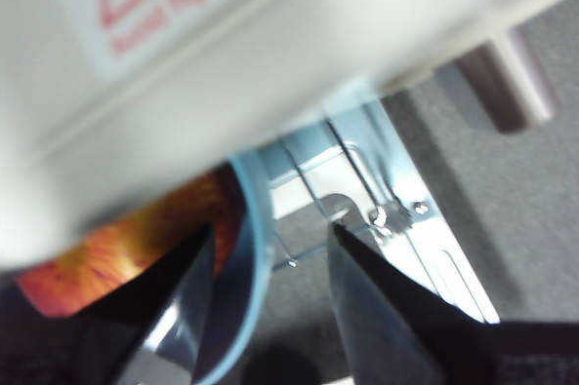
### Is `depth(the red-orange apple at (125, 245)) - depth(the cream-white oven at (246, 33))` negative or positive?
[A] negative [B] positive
[B]

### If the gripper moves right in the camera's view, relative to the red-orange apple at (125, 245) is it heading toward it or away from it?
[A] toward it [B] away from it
[B]

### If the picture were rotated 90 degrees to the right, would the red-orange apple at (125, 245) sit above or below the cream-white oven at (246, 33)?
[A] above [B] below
[A]

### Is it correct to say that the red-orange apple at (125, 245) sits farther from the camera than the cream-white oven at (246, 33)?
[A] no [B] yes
[B]

